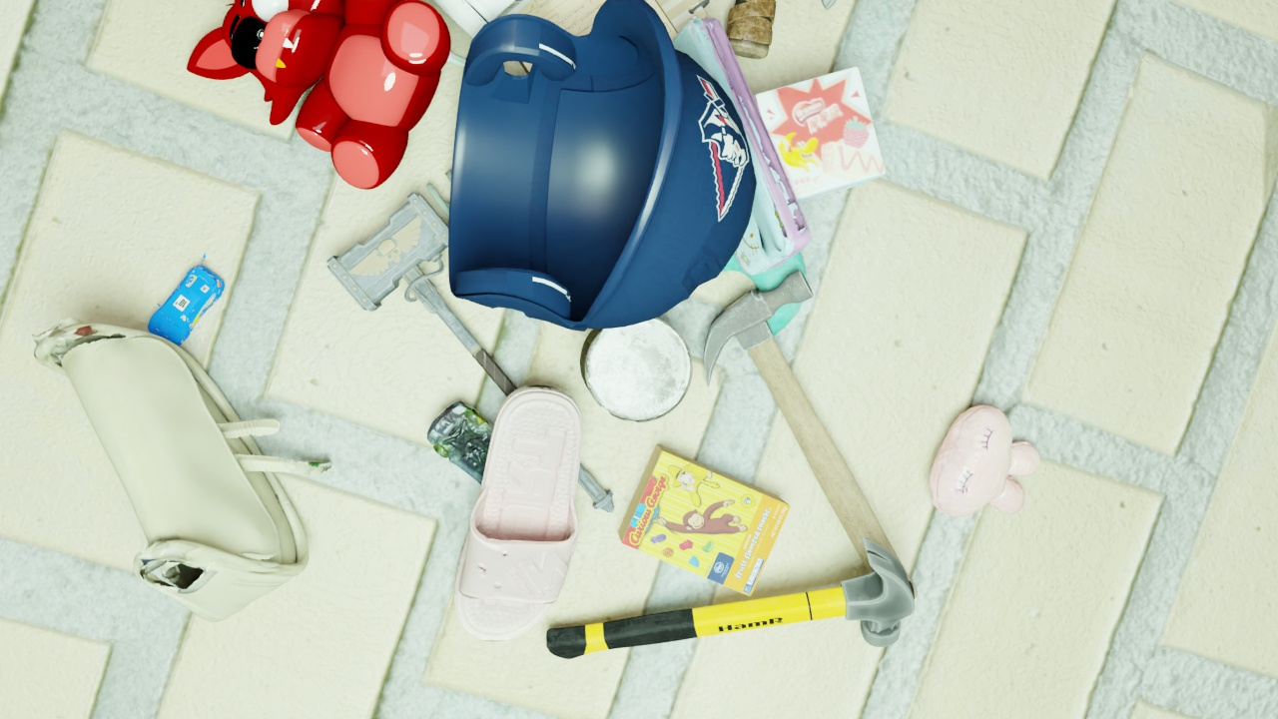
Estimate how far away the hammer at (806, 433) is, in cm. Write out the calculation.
Edges: (783, 280), (876, 568)
Real span across the line of sight ≈ 27.5 cm
Apparent span = √((876 − 783)² + (568 − 280)²) = 303 px
Focal length ≈ 920 px
Distance from the camera = focal length × real span / apparent span = 920 × 27.5 / 303 = 83.5 cm
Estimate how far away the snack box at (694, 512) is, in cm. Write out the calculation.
Edges: (635, 493), (770, 551)
Real span across the line of sight ≈ 13.2 cm
Apparent span = √((770 − 635)² + (551 − 493)²) = 147 px
Distance from the camera = focal length × real span / apparent span = 920 × 13.2 / 147 = 82.6 cm
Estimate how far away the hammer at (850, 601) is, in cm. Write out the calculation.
Edges: (549, 629), (909, 615)
Real span across the line of sight ≈ 31.5 cm
Apparent span = √((909 − 549)² + (629 − 615)²) = 360 px
Distance from the camera = focal length × real span / apparent span = 920 × 31.5 / 360 = 80.5 cm
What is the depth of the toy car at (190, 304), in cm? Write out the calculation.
Edges: (212, 270), (160, 337)
Real span across the line of sight ≈ 6.9 cm
Apparent span = √((212 − 160)² + (337 − 270)²) = 85 px
Distance from the camera = focal length × real span / apparent span = 920 × 6.9 / 85 = 74.7 cm
